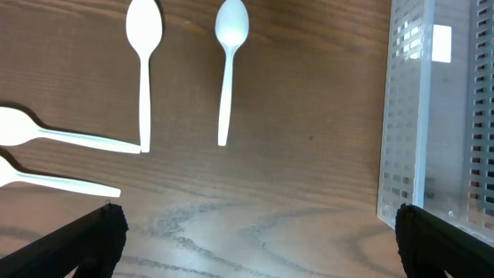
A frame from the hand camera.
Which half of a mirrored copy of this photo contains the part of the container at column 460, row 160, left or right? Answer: left
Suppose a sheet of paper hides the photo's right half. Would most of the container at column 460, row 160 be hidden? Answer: yes
